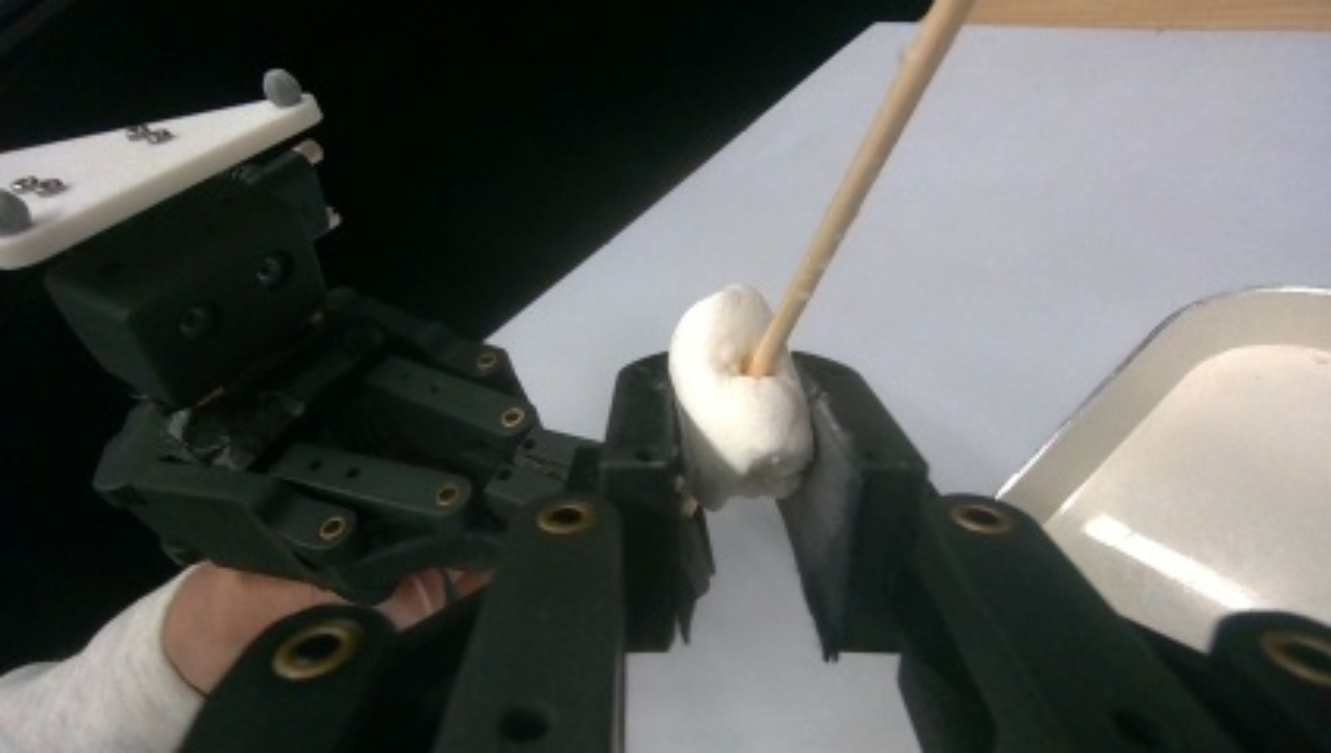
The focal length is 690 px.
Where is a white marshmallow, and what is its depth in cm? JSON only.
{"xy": [745, 428], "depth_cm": 8.7}
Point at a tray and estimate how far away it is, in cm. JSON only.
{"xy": [1175, 484], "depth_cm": 19.2}
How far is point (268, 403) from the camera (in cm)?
16.4
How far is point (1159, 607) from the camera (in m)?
0.175
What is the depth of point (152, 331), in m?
0.144
